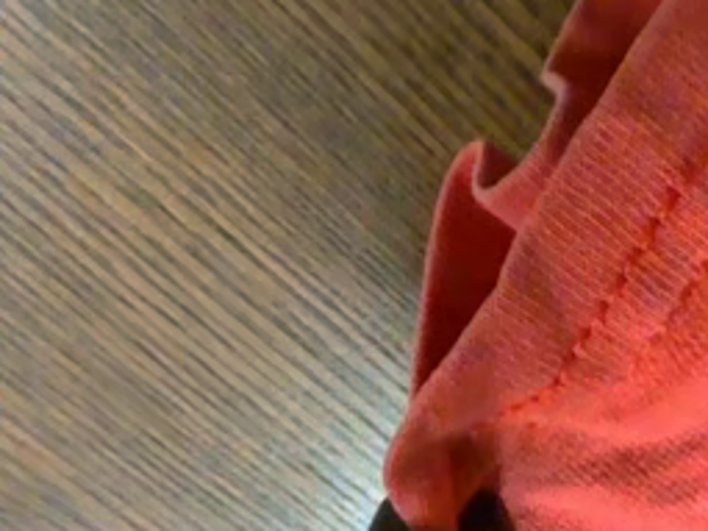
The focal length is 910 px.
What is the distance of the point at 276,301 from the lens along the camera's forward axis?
0.377 feet

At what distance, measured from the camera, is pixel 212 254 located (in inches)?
4.45

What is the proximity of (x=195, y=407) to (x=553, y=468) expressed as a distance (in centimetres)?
4.8

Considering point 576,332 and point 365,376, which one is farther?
point 365,376

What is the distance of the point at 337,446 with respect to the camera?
123 millimetres

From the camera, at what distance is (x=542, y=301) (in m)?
0.094

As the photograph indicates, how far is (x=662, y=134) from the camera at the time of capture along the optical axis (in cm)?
8.7

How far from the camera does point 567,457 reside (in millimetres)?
104

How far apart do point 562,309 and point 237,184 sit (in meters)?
0.041

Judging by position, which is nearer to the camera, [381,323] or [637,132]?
[637,132]

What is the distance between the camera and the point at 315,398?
0.395ft

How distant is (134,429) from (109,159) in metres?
0.038

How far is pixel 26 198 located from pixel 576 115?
0.217ft

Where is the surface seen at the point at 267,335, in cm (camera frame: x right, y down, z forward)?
(-1.1, 0.9, 11.7)

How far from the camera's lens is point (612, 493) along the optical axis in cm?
10.7

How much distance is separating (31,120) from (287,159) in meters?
0.030

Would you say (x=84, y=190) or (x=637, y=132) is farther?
(x=84, y=190)

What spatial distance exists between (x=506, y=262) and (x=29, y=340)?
0.064 meters

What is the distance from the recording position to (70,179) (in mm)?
111

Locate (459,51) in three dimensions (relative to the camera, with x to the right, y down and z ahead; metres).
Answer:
(0.012, -0.024, 0.098)

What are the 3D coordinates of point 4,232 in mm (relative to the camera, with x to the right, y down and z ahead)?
(-42, -4, 115)
